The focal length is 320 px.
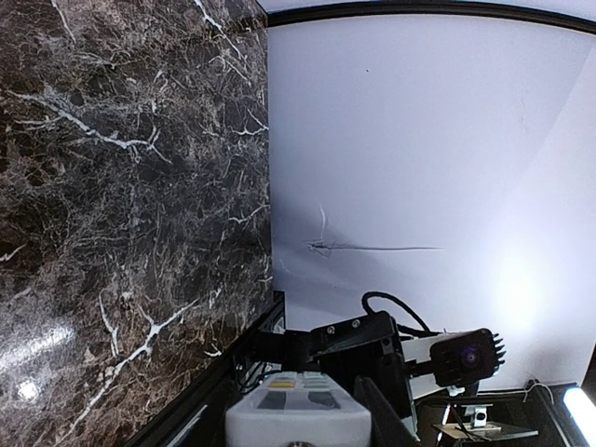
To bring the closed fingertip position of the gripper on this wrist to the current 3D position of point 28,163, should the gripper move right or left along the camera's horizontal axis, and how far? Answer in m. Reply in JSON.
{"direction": "left", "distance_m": 0.211}

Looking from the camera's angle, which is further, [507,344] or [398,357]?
[507,344]

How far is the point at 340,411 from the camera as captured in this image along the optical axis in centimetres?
7.1

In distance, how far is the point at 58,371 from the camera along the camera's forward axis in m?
0.211

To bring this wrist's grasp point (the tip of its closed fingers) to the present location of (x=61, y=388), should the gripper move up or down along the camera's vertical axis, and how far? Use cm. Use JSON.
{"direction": "down", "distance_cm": 9.4}

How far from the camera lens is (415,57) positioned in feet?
2.153

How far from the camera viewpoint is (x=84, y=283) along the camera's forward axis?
0.828 ft

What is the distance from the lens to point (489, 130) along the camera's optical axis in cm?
63.0

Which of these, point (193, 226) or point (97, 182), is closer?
point (97, 182)

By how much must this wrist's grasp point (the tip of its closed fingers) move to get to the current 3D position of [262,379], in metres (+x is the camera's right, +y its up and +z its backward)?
(-0.065, -0.291, -0.563)

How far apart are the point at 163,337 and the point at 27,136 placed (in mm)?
280

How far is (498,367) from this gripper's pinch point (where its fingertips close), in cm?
17.4

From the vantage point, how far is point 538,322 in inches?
24.98

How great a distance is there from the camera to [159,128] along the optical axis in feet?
1.162

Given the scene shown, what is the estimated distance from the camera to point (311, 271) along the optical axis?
797 mm

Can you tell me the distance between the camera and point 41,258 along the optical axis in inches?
8.16

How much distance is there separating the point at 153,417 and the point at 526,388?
0.996 m

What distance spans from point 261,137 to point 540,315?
830 mm

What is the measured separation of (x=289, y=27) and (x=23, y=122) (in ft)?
2.409

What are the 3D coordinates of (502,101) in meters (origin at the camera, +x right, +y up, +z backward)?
(0.507, 0.293, -0.609)

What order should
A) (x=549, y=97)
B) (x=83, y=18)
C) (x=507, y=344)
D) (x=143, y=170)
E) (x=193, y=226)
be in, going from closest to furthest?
(x=83, y=18), (x=143, y=170), (x=193, y=226), (x=549, y=97), (x=507, y=344)

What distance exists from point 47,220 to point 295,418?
256 millimetres

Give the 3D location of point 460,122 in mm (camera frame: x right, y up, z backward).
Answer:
(398, 239, -649)

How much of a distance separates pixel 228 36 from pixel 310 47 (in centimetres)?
30.4

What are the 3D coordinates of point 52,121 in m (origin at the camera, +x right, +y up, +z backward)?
(-0.202, 0.088, -0.210)

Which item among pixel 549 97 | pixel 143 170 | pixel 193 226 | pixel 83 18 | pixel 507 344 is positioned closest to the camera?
pixel 83 18

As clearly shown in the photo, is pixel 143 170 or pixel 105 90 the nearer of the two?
pixel 105 90
